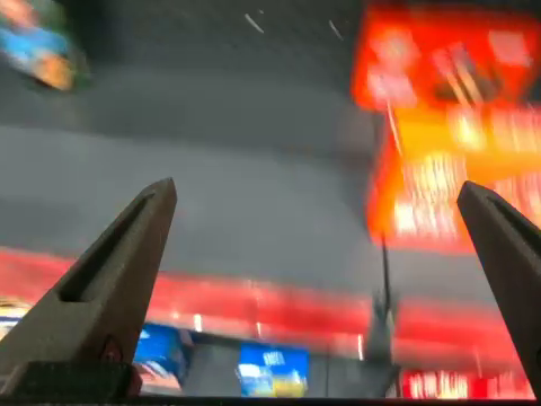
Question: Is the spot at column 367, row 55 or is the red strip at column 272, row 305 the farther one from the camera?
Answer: That's the spot at column 367, row 55.

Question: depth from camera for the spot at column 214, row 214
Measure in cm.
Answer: Close to 33.1 centimetres.

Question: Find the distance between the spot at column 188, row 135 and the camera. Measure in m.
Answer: It's about 0.403 metres away.

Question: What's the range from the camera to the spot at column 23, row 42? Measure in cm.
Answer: Approximately 42.1 centimetres.

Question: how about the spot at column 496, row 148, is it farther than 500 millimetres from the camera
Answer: No.

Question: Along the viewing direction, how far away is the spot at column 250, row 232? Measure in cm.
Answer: Close to 31.8 centimetres.

